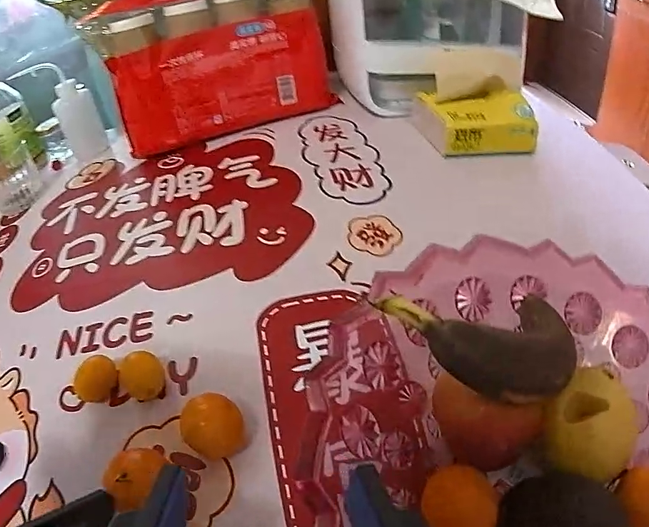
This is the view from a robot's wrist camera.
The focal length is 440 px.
From this vantage point, how far off is the surface at [310, 382]? A rough figure will do.
I'd estimate 0.21 m.

Guess how far the surface at [196, 523] is from the lens. A rough figure will do.
Roughly 0.21 m.

Which sits closer to the camera, the surface at [233, 132] or the surface at [320, 318], in this frame?
The surface at [320, 318] is in front.

How far is the surface at [464, 288] from where the picture was taken? A rough figure will do.
Depth: 0.28 m.

